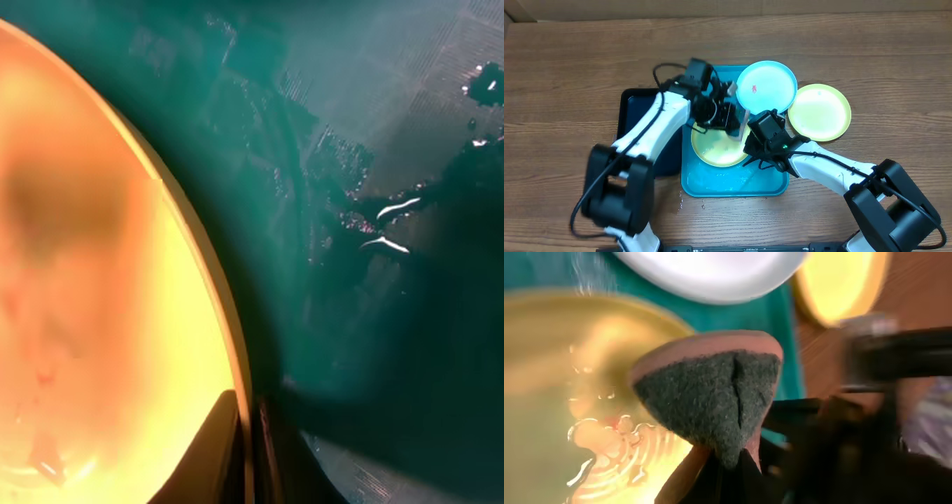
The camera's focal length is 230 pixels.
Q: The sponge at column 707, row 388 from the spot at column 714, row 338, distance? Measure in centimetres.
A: roughly 2.1 cm
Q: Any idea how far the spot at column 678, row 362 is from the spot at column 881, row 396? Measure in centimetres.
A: roughly 10.2 cm
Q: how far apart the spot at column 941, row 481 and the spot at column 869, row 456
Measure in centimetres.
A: roughly 3.6 cm
